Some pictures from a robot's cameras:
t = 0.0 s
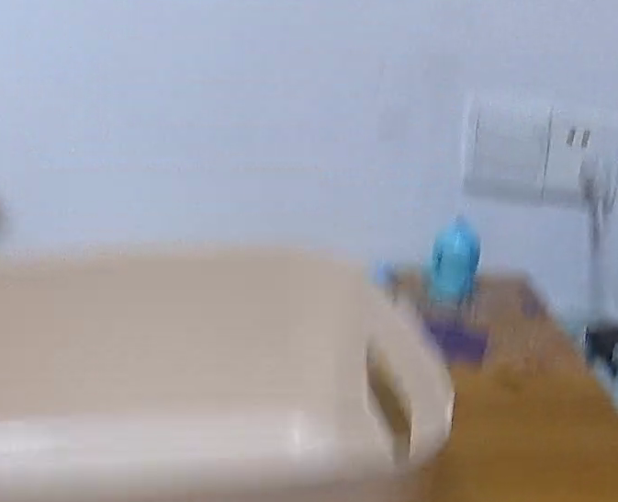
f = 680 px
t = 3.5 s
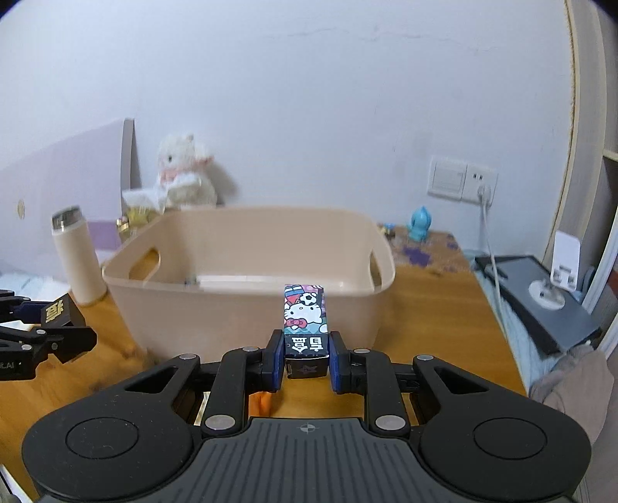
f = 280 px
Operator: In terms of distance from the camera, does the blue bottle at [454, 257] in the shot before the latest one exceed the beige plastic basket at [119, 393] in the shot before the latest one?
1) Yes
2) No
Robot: 1
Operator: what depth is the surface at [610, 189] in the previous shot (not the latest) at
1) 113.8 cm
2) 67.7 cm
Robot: 2
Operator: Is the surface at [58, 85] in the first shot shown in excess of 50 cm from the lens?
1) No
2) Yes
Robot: 2
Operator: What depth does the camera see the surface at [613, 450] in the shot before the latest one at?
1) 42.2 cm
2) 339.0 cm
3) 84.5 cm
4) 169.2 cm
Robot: 1
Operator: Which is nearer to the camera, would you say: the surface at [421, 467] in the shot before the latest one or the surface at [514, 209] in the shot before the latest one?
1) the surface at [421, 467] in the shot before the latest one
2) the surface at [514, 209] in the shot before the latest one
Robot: 1
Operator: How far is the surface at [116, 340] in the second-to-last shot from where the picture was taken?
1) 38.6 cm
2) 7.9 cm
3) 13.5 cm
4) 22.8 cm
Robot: 1
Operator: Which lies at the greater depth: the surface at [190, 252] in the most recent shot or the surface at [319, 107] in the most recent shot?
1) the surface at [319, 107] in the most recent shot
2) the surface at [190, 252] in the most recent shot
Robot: 1
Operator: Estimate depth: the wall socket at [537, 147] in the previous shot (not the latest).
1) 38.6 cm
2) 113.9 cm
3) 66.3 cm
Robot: 3
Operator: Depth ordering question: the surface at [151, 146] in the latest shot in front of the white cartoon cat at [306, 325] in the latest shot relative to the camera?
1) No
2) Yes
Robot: 1
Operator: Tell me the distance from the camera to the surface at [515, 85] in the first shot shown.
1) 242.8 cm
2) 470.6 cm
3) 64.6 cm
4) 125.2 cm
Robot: 3
